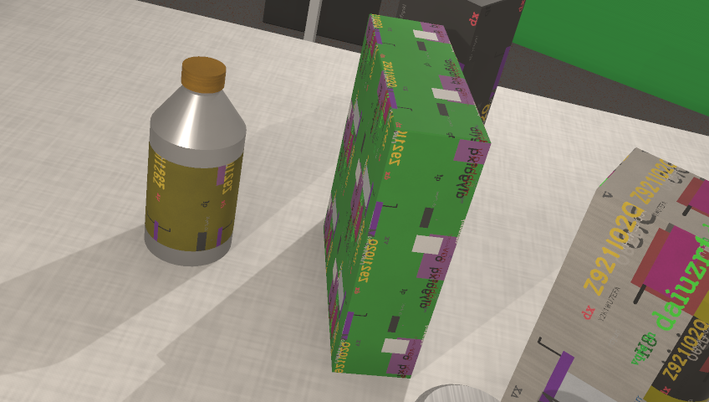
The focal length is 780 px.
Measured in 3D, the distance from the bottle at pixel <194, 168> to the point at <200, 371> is 138 millimeters.
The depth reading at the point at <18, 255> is 566 millimeters.
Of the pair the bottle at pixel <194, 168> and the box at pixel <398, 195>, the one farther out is the bottle.
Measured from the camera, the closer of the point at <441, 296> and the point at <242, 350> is the point at <242, 350>.
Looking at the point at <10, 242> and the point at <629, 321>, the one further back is the point at <10, 242>.
